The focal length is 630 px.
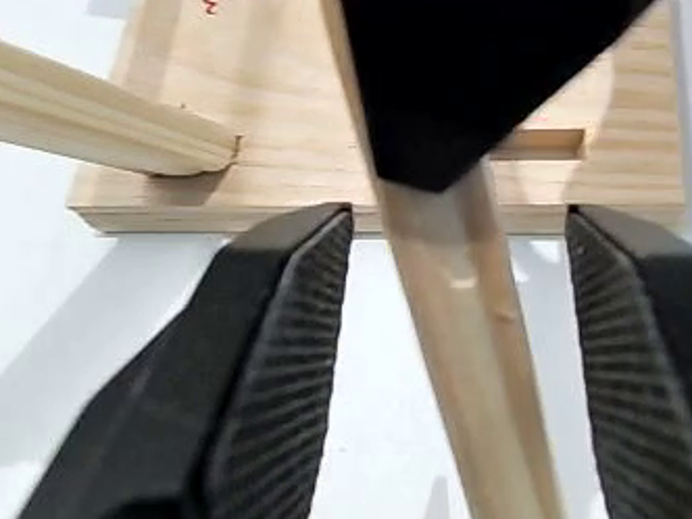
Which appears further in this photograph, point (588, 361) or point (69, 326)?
point (69, 326)

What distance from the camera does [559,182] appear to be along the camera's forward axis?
22.8cm

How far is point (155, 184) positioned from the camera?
0.279 meters

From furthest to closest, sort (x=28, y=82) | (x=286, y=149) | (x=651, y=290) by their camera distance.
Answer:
1. (x=286, y=149)
2. (x=28, y=82)
3. (x=651, y=290)

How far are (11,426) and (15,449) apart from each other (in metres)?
0.010

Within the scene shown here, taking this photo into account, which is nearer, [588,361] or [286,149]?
[588,361]

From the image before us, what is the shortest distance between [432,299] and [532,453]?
0.035 metres

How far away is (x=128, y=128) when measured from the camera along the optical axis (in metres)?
0.215

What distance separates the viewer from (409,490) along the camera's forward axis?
9.14 inches

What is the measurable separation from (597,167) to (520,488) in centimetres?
14.9

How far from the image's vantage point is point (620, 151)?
22.3 cm

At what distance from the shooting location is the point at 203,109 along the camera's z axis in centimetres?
28.6

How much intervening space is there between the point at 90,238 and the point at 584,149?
0.731ft

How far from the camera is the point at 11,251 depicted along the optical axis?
1.061 feet

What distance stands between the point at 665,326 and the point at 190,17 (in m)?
0.293

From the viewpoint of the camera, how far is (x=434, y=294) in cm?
9.8

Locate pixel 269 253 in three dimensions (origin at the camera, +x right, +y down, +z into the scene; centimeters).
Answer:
(-0.9, -0.1, 7.8)

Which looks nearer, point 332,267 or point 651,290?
point 651,290

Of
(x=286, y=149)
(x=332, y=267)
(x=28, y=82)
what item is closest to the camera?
(x=332, y=267)

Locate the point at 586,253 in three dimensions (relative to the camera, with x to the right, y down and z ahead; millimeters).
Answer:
(37, -1, 93)

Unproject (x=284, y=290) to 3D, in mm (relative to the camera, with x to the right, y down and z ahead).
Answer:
(-7, 3, 72)

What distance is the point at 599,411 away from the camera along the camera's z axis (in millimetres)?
87

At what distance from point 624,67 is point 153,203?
0.200 meters
